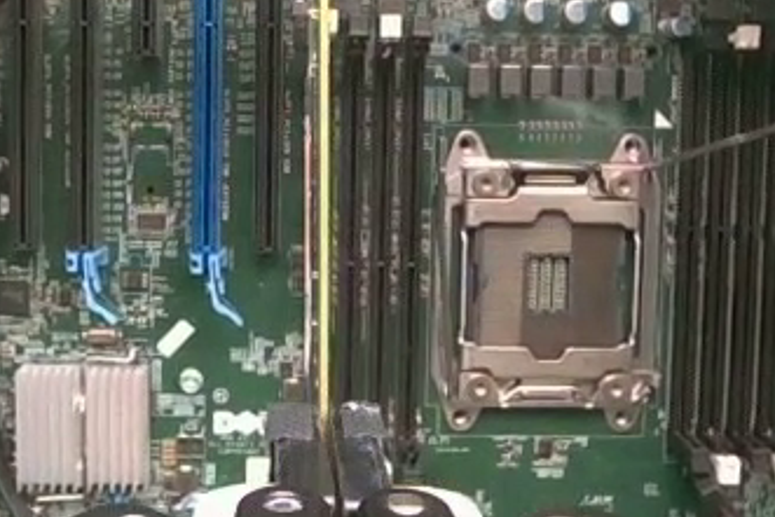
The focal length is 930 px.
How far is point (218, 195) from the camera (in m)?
0.31
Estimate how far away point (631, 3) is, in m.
0.31
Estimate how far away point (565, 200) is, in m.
0.31
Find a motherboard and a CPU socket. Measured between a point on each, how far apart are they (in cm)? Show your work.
Motherboard: pixel (354, 132), depth ≈ 31.1 cm
CPU socket: pixel (546, 244), depth ≈ 31.2 cm
Offset in the image plane ≈ 7.5 cm
Depth offset = 31.2 - 31.1 = 0.1 cm
Total distance = √(offset in the image plane² + depth offset²) = √(7.5² + 0.1²) = 7.5 cm
